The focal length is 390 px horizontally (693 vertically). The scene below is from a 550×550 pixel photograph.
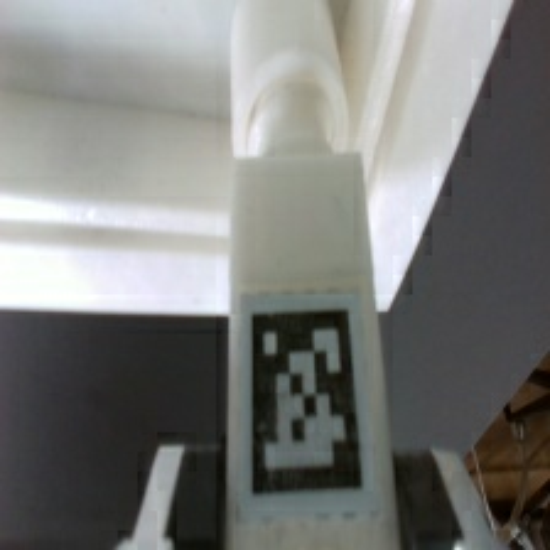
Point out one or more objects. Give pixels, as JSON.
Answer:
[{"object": "leg", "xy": [305, 320]}]

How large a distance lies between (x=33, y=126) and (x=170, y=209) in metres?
0.046

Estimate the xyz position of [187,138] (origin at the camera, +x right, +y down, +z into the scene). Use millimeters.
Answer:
(-31, -25, 132)

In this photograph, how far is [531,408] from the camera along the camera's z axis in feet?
6.437

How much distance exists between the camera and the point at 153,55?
0.124 metres

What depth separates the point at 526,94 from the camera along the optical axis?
0.482 ft

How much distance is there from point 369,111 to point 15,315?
0.167 metres

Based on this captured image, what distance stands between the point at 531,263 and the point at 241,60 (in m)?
0.170

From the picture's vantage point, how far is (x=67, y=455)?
0.806 feet

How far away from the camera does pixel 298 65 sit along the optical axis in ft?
0.295

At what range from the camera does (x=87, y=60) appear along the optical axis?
0.405ft

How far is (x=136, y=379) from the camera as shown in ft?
0.696

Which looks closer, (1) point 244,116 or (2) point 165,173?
(1) point 244,116

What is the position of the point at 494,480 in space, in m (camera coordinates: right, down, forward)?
(1.247, 0.681, 2.250)

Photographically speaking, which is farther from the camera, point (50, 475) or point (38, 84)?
point (50, 475)

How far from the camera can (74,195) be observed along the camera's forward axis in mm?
115

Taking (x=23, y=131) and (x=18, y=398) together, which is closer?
(x=23, y=131)

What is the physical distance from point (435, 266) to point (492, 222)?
0.087 ft
